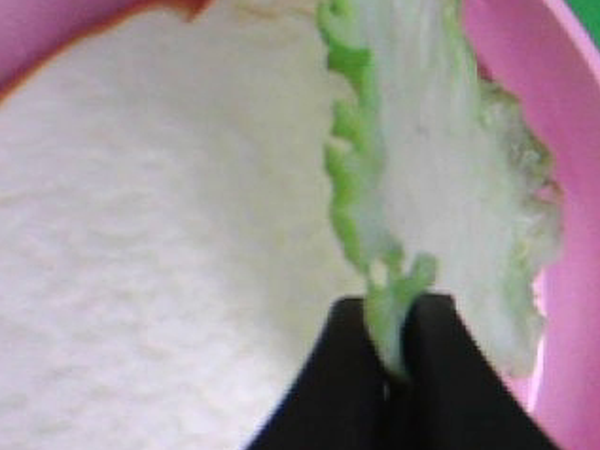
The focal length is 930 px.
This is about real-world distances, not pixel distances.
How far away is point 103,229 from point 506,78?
0.294ft

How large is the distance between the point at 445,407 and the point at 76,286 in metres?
0.09

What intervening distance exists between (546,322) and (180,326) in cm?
8.9

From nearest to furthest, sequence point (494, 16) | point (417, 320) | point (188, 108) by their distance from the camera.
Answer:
1. point (417, 320)
2. point (188, 108)
3. point (494, 16)

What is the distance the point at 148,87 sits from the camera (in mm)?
165

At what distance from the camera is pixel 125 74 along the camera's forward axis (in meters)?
0.16

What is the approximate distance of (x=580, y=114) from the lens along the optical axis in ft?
0.63

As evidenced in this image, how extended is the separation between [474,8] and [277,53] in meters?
0.05

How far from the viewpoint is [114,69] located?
163 mm

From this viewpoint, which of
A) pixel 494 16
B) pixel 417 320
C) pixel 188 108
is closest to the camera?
pixel 417 320

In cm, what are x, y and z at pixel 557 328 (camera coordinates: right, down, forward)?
(5.9, 2.4, 21.3)

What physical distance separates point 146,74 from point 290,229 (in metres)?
0.04

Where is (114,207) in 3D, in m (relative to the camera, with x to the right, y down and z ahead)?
(-0.032, -0.003, 0.166)

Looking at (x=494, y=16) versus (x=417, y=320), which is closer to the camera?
(x=417, y=320)

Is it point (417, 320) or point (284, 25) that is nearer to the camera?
point (417, 320)

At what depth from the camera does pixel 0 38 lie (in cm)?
18.1

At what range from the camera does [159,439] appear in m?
0.18

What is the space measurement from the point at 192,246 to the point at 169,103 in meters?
0.03

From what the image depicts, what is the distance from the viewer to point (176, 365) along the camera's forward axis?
6.76 inches

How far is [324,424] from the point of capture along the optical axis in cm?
8.9

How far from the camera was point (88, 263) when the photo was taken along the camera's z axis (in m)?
0.17

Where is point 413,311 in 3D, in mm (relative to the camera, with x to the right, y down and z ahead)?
(13, 10, 112)
